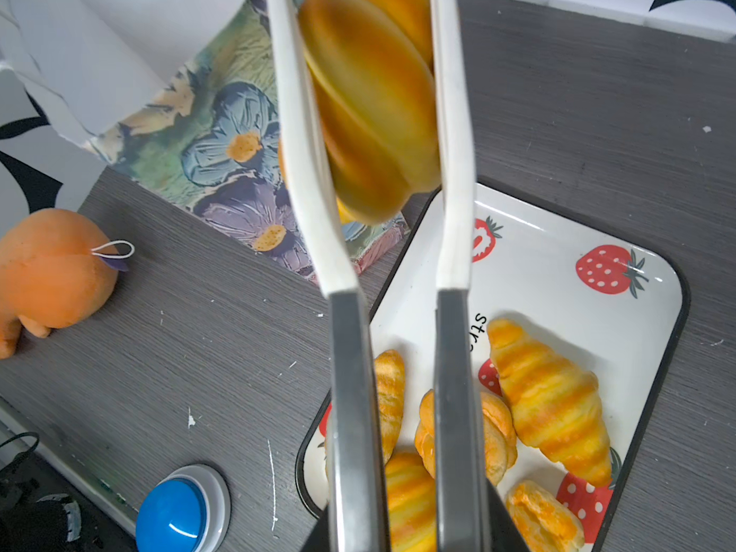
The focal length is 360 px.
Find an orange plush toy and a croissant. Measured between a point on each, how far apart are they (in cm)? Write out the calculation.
Orange plush toy: pixel (47, 281), depth ≈ 37.8 cm
Croissant: pixel (549, 389), depth ≈ 29.2 cm
Offset in the image plane ≈ 50.7 cm
Depth offset = 37.8 - 29.2 = 8.6 cm
Total distance = √(offset in the image plane² + depth offset²) = √(50.7² + 8.6²) = 51.4 cm
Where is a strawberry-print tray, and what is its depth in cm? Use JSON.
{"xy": [595, 294], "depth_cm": 34.8}
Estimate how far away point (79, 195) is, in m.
0.55
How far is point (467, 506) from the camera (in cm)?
6.7
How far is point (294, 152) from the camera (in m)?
0.08
